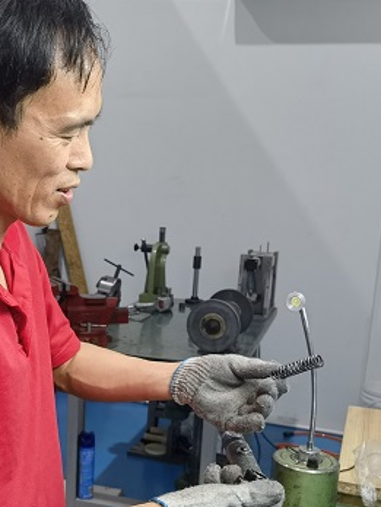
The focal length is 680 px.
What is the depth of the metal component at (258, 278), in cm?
333.7
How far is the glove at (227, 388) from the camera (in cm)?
104.0
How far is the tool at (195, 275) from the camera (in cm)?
348.2
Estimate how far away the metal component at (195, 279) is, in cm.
348.2
